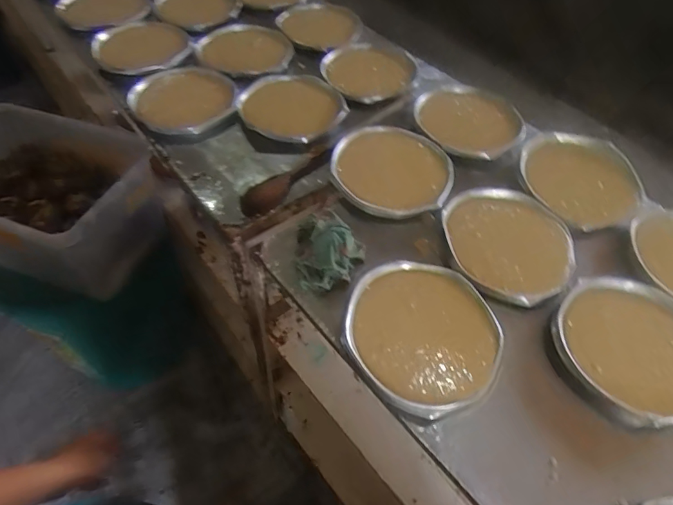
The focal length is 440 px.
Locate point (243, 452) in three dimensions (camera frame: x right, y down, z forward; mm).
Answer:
(-275, 591, 1301)

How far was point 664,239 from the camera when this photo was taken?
0.70 m

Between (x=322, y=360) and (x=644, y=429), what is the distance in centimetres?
48.2

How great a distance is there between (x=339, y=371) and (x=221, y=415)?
717 mm

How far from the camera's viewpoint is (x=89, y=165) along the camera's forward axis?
1033 mm

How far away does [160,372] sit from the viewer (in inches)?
53.18

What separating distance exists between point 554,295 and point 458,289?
0.477ft

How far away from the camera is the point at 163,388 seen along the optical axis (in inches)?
53.83

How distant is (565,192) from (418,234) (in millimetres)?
270

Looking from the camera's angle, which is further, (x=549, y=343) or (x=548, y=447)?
(x=549, y=343)

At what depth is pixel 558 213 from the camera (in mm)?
727

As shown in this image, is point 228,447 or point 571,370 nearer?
point 571,370

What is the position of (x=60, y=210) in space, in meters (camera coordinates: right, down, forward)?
(-0.596, -0.090, 0.943)

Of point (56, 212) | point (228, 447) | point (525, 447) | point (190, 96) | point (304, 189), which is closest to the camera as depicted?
point (525, 447)

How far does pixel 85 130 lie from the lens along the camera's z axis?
965mm

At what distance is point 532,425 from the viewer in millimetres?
539

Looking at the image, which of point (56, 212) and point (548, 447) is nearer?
point (548, 447)

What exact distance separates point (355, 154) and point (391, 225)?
0.16m

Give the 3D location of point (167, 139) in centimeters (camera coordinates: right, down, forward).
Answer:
(-31.3, -20.9, 81.2)

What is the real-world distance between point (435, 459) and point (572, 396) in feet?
0.68

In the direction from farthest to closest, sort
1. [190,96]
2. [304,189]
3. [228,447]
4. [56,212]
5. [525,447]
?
[228,447], [56,212], [190,96], [304,189], [525,447]

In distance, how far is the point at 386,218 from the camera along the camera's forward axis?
2.322 ft

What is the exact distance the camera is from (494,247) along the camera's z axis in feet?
2.20
